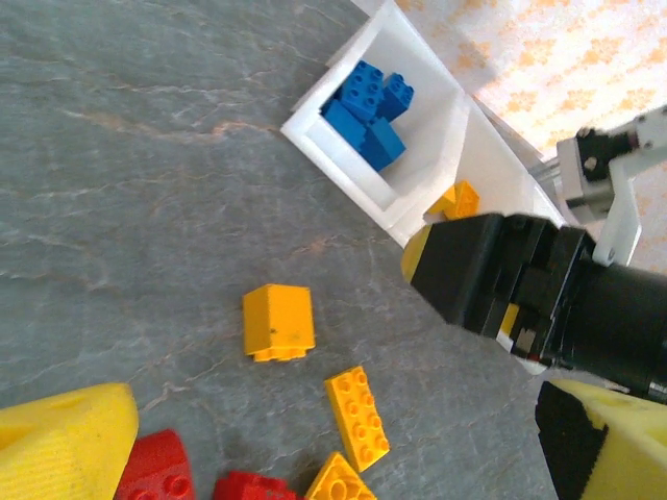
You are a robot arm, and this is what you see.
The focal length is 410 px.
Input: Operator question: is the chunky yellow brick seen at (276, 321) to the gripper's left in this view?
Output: yes
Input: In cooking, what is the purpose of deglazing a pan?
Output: To loosen browned bits for a sauce
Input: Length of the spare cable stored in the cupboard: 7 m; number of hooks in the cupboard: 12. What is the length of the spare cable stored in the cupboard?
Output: The spare cable is 7 m long.
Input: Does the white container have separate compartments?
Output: Yes, the white container is divided into compartments.
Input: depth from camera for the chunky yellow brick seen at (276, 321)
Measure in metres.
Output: 0.242 m
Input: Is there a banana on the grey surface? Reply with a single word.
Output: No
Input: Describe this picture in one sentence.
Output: A robot arm reaches over a grey, marble-patterned surface with yellow and red toy bricks on it, beside a white divided container holding blue and yellow bricks.
